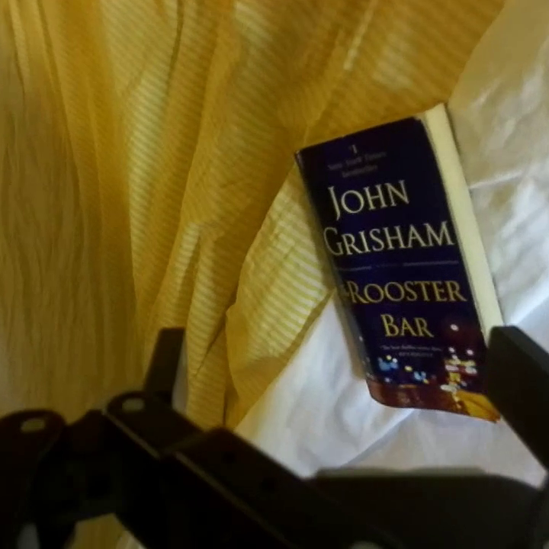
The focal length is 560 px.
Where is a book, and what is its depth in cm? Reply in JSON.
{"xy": [382, 174], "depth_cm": 32.7}
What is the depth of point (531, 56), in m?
0.246
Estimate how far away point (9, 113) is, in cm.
101.8
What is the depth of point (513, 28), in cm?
25.1
